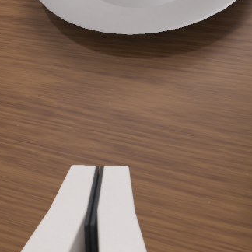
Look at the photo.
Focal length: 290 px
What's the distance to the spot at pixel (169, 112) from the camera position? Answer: 0.243 metres.
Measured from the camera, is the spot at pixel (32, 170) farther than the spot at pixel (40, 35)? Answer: No.
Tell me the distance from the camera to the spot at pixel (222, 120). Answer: 0.234 metres.
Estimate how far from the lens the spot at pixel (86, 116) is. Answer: 0.251 metres.
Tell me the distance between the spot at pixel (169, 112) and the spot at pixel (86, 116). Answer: 0.070 metres.
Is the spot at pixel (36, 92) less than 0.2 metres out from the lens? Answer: No.
